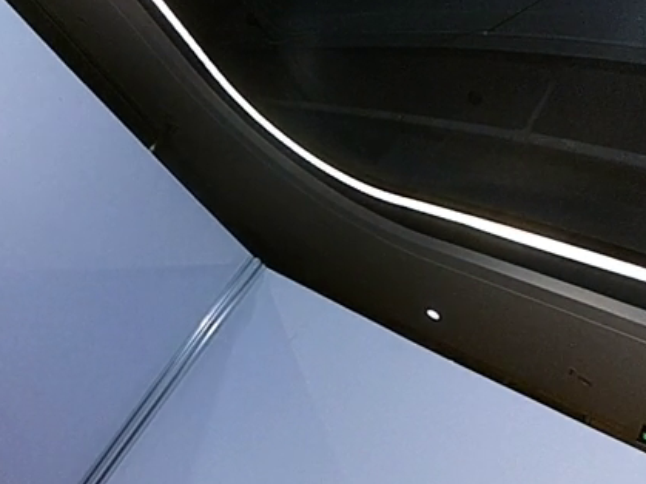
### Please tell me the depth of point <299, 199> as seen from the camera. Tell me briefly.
3.9 metres or so.

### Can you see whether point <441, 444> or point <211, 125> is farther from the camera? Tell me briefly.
Point <211, 125> is farther.

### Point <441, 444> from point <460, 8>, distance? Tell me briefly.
roughly 2.0 metres

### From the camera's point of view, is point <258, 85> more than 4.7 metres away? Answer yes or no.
no

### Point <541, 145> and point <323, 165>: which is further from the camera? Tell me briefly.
That's point <323, 165>.

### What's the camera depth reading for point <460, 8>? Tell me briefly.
Estimated at 2.1 metres.

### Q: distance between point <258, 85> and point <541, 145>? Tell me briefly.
It comes to 1.9 metres.

